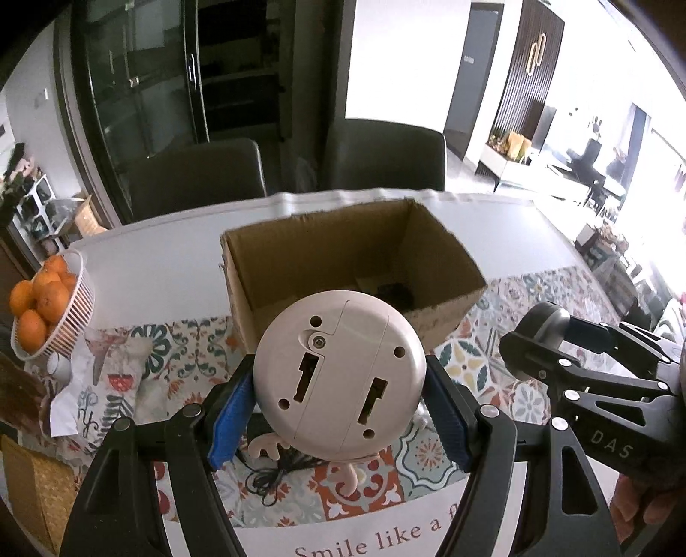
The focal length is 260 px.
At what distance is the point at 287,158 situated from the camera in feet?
4.880

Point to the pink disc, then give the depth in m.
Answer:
(338, 377), 0.093 m

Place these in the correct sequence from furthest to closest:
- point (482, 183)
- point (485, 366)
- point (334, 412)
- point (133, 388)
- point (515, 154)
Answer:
point (482, 183), point (515, 154), point (485, 366), point (133, 388), point (334, 412)

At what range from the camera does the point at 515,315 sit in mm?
402

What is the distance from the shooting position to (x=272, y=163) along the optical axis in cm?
202.9

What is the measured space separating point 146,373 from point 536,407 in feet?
1.944

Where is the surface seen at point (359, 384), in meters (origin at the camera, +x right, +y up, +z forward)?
(0.007, -0.034, 0.092)

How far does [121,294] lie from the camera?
36.7 cm

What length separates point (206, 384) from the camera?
0.300m

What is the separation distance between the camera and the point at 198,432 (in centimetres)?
6.7

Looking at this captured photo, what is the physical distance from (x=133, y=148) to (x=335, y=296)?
170.8 centimetres

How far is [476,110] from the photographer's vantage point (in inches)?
82.43

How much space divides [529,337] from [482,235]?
0.489 metres

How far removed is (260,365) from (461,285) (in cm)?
24.5

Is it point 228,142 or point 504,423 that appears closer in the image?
point 504,423

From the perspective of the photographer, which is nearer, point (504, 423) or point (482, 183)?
point (504, 423)

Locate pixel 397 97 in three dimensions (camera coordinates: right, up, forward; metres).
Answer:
(0.297, 1.009, 1.077)

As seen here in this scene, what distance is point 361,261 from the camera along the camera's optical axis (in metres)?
0.367

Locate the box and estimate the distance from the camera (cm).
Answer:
(343, 274), 37.5 cm
